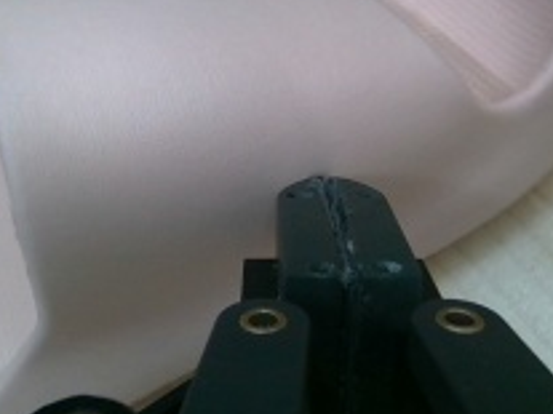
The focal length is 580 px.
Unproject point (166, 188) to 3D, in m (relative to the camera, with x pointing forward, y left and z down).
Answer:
(0.096, 0.018, -0.003)

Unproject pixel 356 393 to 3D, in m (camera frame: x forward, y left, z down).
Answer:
(0.079, -0.011, 0.025)

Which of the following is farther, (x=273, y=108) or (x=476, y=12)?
(x=476, y=12)

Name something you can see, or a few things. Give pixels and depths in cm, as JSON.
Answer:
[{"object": "pink foam slipper", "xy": [156, 105], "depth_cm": 9.5}]

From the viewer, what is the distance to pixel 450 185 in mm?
121

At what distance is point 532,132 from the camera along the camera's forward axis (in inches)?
4.98

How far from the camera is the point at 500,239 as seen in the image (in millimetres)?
143

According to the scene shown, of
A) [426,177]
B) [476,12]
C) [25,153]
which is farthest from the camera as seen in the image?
[476,12]

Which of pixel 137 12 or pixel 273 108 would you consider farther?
pixel 137 12

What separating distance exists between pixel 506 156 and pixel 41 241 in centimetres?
9.4

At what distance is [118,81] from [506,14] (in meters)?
0.097

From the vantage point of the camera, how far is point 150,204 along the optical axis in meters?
0.097

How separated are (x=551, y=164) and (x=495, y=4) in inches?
1.68

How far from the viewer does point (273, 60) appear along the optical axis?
0.107m

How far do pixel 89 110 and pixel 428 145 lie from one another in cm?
6.2

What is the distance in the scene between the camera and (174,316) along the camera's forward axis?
0.116 m

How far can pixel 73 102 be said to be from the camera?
9.3 cm

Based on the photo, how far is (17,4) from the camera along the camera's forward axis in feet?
0.359
